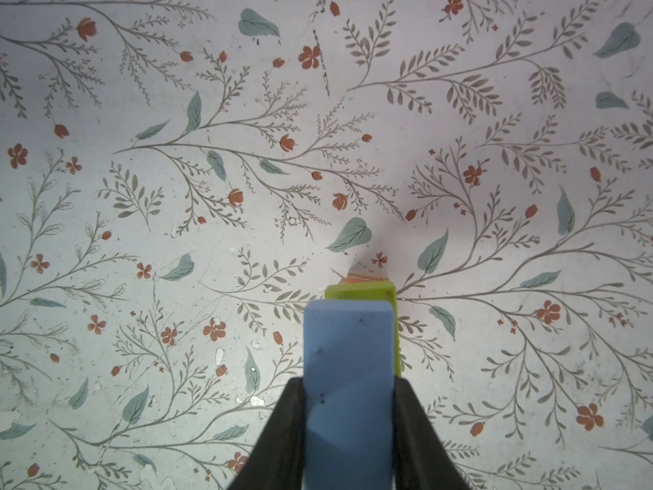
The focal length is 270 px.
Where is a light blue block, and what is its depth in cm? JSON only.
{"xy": [347, 329], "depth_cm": 8.4}
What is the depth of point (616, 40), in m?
0.191
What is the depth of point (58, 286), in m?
0.211
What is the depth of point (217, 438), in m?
0.207
